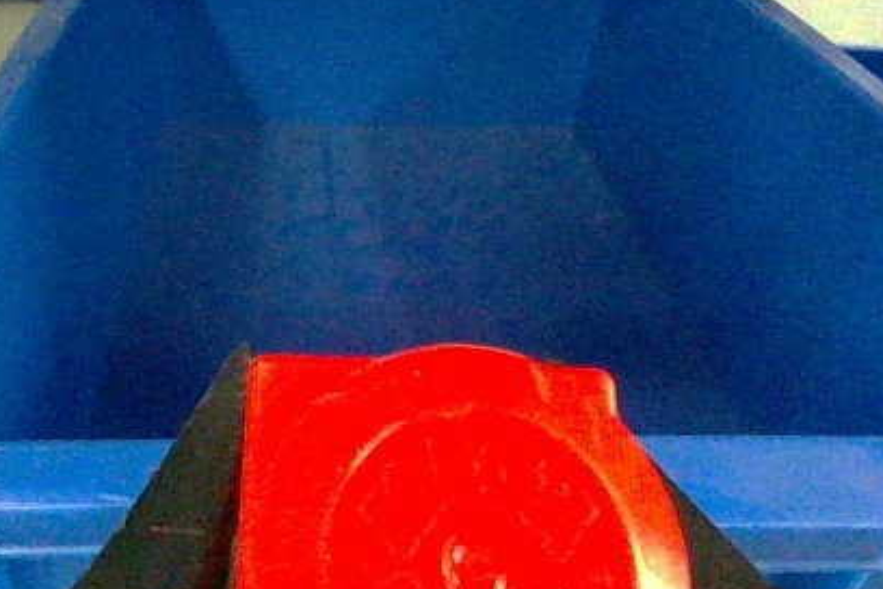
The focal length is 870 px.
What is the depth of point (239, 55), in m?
0.633
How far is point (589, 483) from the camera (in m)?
0.063
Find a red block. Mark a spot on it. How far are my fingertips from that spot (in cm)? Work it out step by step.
Where the fingertips would meet: pixel (394, 380), depth ≈ 10.1 cm
Red block: pixel (459, 520), depth ≈ 6.4 cm
Ahead = object depth - fingertip depth = 6.4 - 10.1 = -3.7 cm
Right of the fingertips ≈ 0.2 cm
Down from the fingertips ≈ 0.2 cm
Distance = √(ahead² + right² + down²) = √((-3.7)² + 0.2² + 0.2²) = 3.7 cm
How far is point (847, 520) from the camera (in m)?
0.171
